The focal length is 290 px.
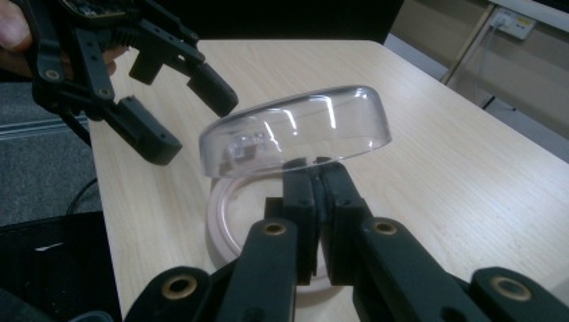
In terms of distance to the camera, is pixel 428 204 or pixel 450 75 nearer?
pixel 428 204

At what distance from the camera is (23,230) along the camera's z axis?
374mm

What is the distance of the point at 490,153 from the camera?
41.0 cm

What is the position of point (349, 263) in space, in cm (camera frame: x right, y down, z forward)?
(1.7, 2.7, 7.6)

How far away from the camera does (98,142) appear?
0.275 meters

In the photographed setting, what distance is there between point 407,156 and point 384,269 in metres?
0.335

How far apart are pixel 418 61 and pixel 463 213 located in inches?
55.39

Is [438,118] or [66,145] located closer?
[438,118]

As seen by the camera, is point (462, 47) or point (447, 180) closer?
point (447, 180)

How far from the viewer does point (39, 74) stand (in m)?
0.143

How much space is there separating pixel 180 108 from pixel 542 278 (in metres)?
0.401

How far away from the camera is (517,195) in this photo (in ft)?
1.146

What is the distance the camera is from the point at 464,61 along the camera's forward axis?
4.277 feet

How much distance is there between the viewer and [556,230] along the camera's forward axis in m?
0.318

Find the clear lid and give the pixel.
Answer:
(294, 132)

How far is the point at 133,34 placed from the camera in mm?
200

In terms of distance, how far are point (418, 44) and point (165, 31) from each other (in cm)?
152.9

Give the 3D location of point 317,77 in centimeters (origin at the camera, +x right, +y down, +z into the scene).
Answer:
(5.4, -13.5, 46.9)
